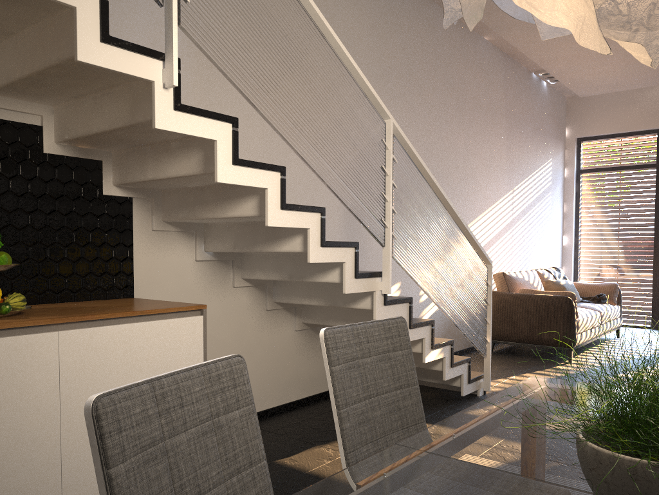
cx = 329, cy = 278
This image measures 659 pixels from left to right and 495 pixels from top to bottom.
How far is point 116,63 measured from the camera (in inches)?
77.5

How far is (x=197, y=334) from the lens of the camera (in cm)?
264

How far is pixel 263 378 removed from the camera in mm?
3856

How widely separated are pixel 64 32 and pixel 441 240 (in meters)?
2.51

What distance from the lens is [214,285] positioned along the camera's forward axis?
3495mm

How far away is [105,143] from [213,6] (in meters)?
0.86

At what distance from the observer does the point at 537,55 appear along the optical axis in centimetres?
666

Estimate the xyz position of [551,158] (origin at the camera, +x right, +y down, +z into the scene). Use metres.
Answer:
(3.30, -1.79, 8.45)

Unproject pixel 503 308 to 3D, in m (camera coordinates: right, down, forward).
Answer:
(1.89, 0.32, 6.19)

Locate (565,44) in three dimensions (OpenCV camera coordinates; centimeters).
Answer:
(260, -259, 629)

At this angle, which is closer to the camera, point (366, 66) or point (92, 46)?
point (92, 46)

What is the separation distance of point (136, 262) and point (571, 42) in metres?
5.47

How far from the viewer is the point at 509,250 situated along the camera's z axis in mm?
7252

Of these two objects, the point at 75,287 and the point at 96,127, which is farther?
the point at 75,287

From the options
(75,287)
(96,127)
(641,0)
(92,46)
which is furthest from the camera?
(75,287)

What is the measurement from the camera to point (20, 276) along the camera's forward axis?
102 inches

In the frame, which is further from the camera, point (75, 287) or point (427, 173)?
point (427, 173)

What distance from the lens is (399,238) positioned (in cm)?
336

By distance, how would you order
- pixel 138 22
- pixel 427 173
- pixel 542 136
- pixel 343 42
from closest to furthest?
pixel 138 22 < pixel 427 173 < pixel 343 42 < pixel 542 136

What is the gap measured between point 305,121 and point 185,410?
1898mm

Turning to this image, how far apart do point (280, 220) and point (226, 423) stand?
1.59 metres

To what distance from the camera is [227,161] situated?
7.80 ft

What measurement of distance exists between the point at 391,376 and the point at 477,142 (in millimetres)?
5120
